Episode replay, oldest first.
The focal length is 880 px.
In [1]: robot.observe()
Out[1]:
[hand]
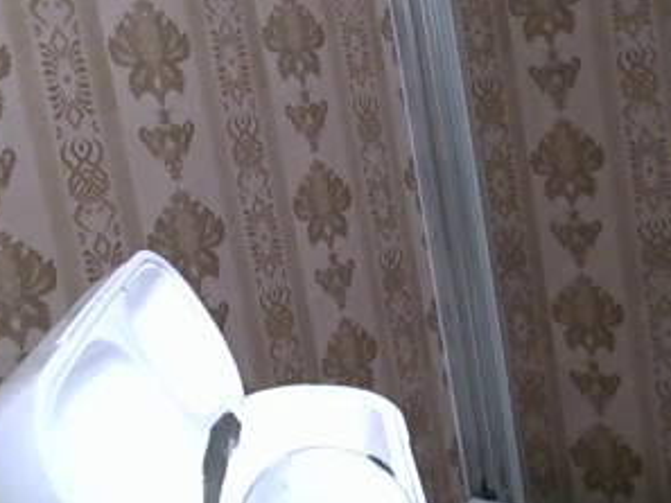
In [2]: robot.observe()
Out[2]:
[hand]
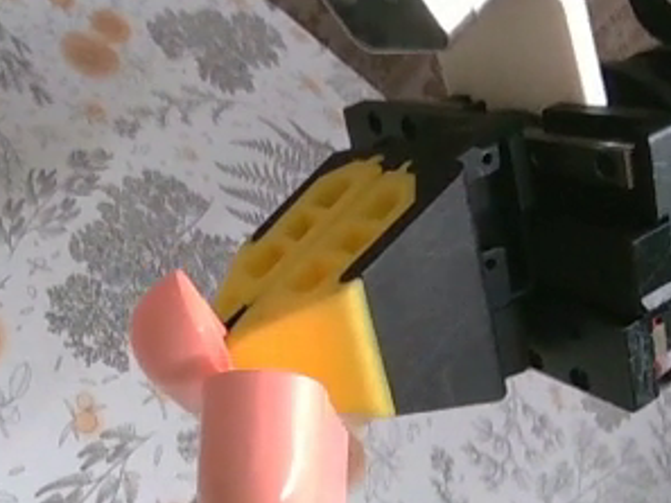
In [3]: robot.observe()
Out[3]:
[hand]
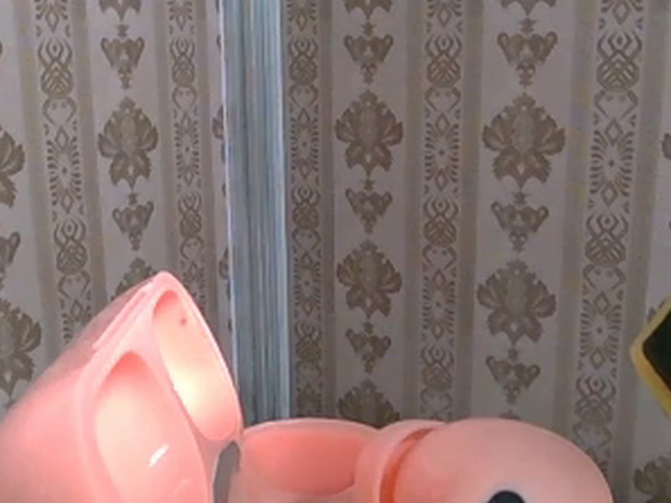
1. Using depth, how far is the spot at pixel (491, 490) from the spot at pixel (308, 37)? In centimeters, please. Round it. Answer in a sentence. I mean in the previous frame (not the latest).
It comes to 40 centimetres.
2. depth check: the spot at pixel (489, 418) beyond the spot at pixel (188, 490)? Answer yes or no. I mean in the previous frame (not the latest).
Yes
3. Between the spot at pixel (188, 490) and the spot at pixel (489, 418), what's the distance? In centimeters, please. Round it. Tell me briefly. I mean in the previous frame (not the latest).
Estimated: 23 centimetres.
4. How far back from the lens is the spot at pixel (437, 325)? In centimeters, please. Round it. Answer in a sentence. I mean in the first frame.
It's 84 centimetres away.
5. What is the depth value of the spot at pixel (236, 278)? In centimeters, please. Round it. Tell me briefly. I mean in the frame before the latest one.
Somewhere near 21 centimetres.
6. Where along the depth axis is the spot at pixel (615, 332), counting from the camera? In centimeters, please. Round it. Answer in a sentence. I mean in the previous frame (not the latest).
The camera is 20 centimetres from the spot at pixel (615, 332).
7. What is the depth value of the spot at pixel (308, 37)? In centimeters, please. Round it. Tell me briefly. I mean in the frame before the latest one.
74 centimetres or so.
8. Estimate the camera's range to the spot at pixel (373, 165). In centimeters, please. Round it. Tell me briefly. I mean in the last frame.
About 78 centimetres.
